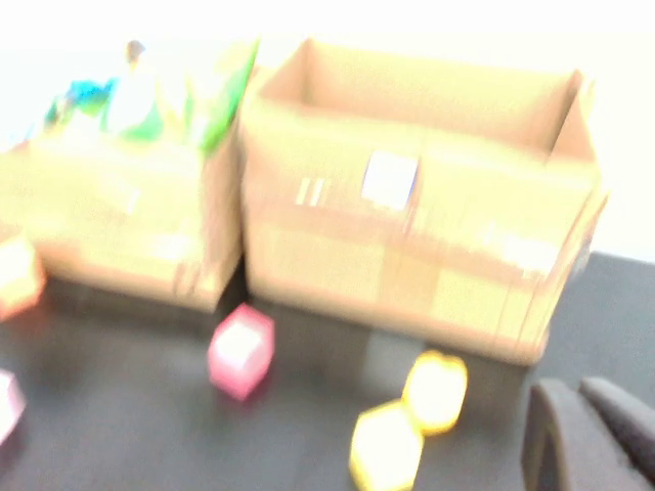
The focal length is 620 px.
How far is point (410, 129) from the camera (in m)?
0.68
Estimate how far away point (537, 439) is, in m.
0.11
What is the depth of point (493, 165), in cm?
45.2
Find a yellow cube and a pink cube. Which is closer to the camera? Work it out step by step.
Yellow cube: at (387, 439), depth ≈ 45.1 cm
Pink cube: at (242, 348), depth ≈ 50.9 cm
Compare the depths: 45.1 < 50.9
Closer: yellow cube
